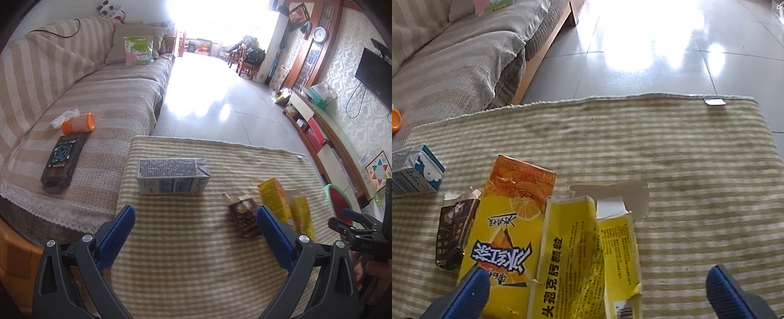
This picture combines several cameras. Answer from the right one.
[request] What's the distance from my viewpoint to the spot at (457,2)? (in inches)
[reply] approximately 43.8 inches
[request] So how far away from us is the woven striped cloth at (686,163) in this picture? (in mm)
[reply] approximately 250 millimeters
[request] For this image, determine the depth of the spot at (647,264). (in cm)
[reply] approximately 19.6 centimeters
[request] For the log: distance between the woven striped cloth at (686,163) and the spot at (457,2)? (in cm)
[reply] approximately 144.5 centimeters
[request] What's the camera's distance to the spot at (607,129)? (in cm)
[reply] approximately 30.3 centimeters
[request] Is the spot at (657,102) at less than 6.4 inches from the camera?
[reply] no
